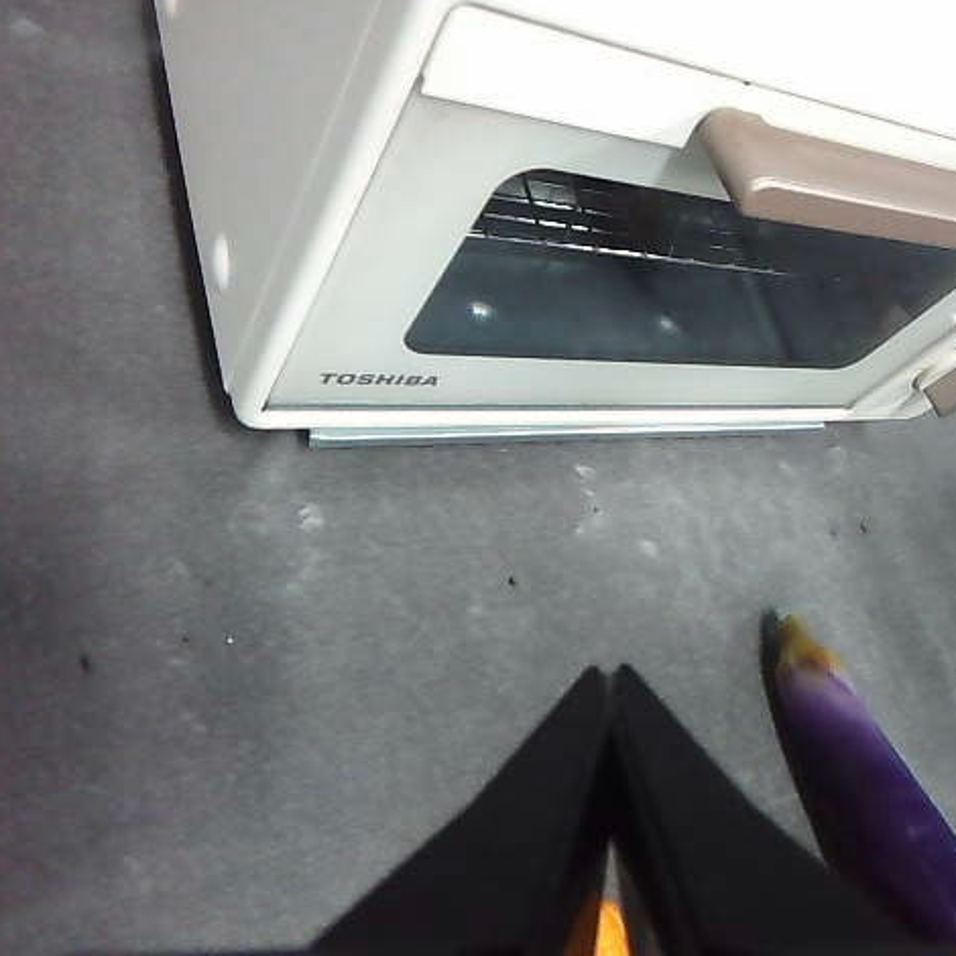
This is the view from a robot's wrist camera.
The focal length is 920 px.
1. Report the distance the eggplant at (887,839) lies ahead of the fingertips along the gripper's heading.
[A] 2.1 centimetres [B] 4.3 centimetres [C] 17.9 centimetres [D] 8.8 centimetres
[C] 17.9 centimetres
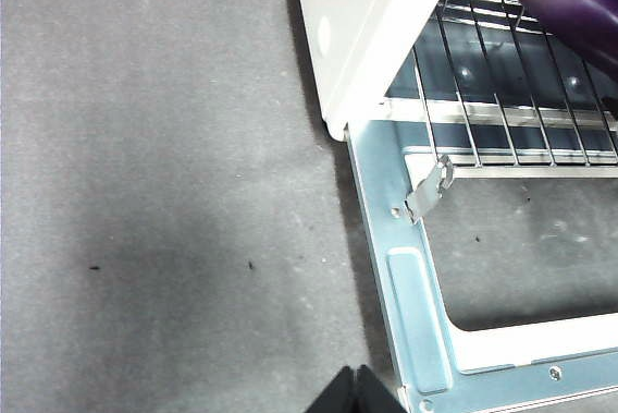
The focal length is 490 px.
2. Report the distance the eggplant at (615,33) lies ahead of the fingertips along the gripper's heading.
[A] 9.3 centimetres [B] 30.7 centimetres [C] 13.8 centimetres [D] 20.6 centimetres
[C] 13.8 centimetres
